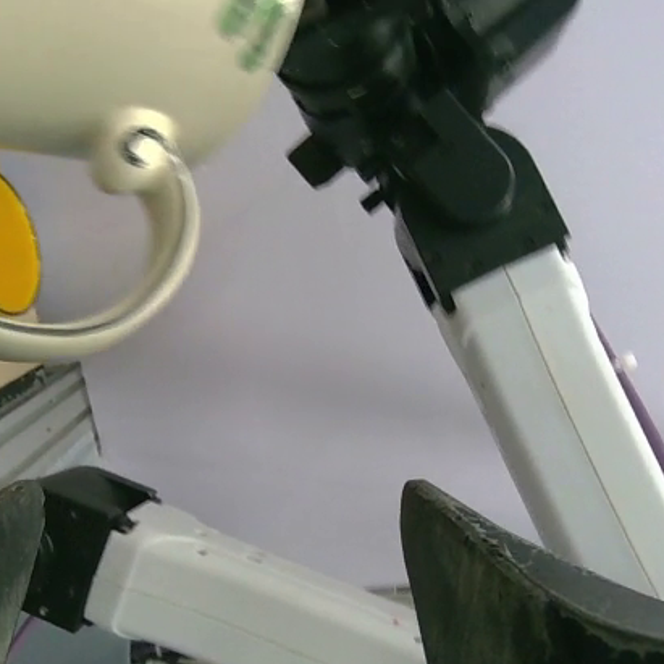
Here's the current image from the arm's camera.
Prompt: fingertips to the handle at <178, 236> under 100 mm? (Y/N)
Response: Y

